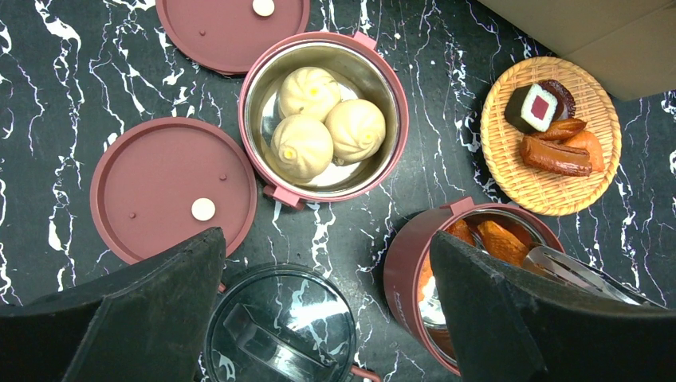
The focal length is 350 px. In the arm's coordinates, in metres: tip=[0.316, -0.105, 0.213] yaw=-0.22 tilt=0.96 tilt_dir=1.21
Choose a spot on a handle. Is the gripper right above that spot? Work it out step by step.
Handle: at (282, 195)
Spot straight below the gripper: (289, 225)
Error right in the picture ≈ -0.011 m
Error up in the picture ≈ 0.025 m
Picture right, in the arm's axes = (cos(yaw), sin(yaw)) = (cos(-0.22), sin(-0.22)) = (0.976, -0.218)
Picture up, in the arm's axes = (-sin(yaw), cos(yaw)) = (0.218, 0.976)
Move = error right × picture right + error up × picture up = -0.011 × (0.976, -0.218) + 0.025 × (0.218, 0.976) = (-0.005, 0.027) m
New position = tip + move = (0.316, -0.105) + (-0.005, 0.027) = (0.311, -0.078) m
Length of the move = √((-0.005)² + 0.027²) = 0.027 m
Lined up (within 0.02 m)? 0.027 ≥ 0.02, so no
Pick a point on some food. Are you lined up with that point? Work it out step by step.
Food: at (355, 119)
Spot straight below the gripper: (289, 225)
Error right in the picture ≈ 0.053 m
Error up in the picture ≈ 0.094 m
Picture right, in the arm's axes = (cos(yaw), sin(yaw)) = (cos(-0.22), sin(-0.22)) = (0.976, -0.218)
Picture up, in the arm's axes = (-sin(yaw), cos(yaw)) = (0.218, 0.976)
Move = error right × picture right + error up × picture up = 0.053 × (0.976, -0.218) + 0.094 × (0.218, 0.976) = (0.072, 0.080) m
New position = tip + move = (0.316, -0.105) + (0.072, 0.080) = (0.388, -0.025) m
Length of the move = √(0.072² + 0.080²) = 0.108 m
Lined up (within 0.02 m)? 0.108 ≥ 0.02, so no
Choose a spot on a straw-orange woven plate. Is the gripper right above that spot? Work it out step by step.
Straw-orange woven plate: at (552, 194)
Spot straight below the gripper: (289, 225)
Error right in the picture ≈ 0.291 m
Error up in the picture ≈ 0.034 m
Picture right, in the arm's axes = (cos(yaw), sin(yaw)) = (cos(-0.22), sin(-0.22)) = (0.976, -0.218)
Picture up, in the arm's axes = (-sin(yaw), cos(yaw)) = (0.218, 0.976)
Move = error right × picture right + error up × picture up = 0.291 × (0.976, -0.218) + 0.034 × (0.218, 0.976) = (0.291, -0.030) m
New position = tip + move = (0.316, -0.105) + (0.291, -0.030) = (0.607, -0.135) m
Length of the move = √(0.291² + (-0.030)²) = 0.293 m
Lined up (within 0.02 m)? 0.293 ≥ 0.02, so no
